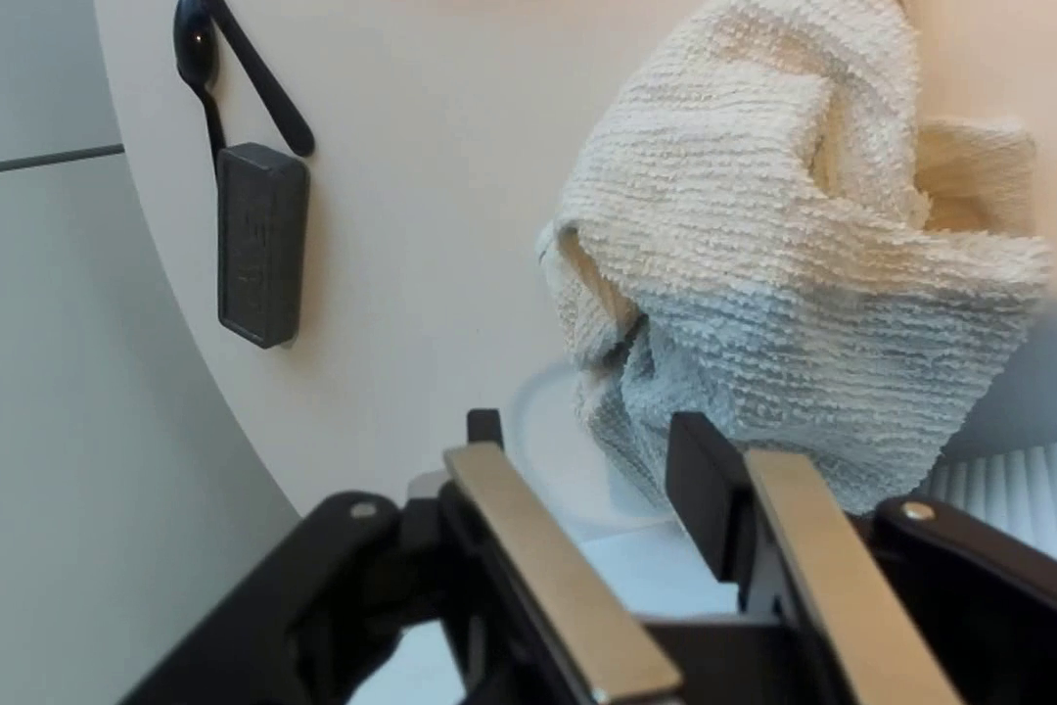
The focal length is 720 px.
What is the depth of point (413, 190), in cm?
40.7
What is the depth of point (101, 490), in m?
0.693
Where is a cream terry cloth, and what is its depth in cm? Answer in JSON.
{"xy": [765, 245], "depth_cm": 22.5}
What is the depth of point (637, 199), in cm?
25.4
